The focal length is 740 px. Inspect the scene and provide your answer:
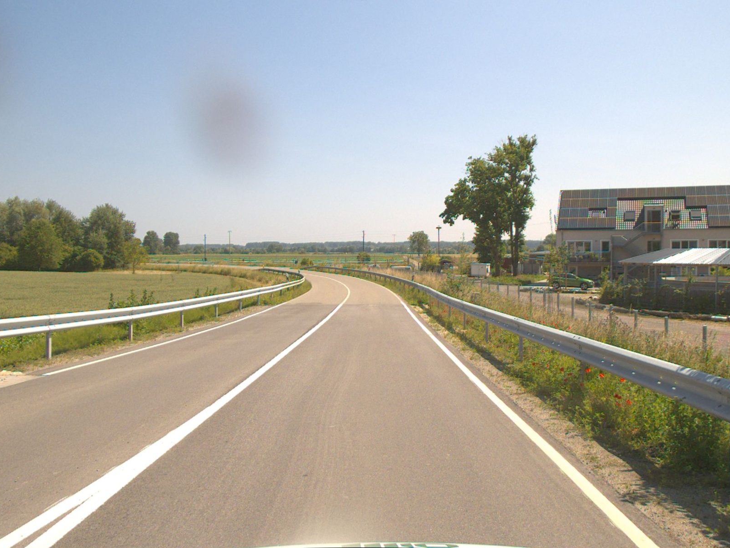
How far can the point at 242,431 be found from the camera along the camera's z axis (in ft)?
23.0

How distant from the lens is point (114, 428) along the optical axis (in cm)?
713

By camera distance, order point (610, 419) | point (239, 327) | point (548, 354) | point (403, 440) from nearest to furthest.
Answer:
point (403, 440) → point (610, 419) → point (548, 354) → point (239, 327)

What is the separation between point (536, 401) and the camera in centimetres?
925

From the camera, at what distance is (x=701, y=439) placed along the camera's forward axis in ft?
20.1

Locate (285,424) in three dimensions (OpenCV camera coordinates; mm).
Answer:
(-791, 1438, 7370)

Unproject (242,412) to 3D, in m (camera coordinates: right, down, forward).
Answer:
(-1.33, 1.43, 7.98)

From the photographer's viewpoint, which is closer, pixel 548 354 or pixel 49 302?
pixel 548 354

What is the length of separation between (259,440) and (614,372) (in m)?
4.04

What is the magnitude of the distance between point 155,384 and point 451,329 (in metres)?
12.2

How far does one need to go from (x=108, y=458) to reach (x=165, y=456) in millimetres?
449

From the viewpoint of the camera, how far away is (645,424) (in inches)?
285

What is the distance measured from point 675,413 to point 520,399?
2.81 m

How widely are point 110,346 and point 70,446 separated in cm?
1027

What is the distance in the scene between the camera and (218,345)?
51.8 ft

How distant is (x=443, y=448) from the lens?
6.56 meters

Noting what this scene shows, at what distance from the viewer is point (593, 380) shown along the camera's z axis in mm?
8996

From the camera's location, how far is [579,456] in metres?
6.53

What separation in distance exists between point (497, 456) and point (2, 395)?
6551 millimetres

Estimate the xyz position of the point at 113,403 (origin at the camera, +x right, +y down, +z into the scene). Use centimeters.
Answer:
(-293, 143, 857)

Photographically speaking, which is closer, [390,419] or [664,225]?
[390,419]

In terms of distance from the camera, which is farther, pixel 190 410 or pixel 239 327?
pixel 239 327

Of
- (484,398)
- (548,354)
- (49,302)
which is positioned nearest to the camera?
(484,398)
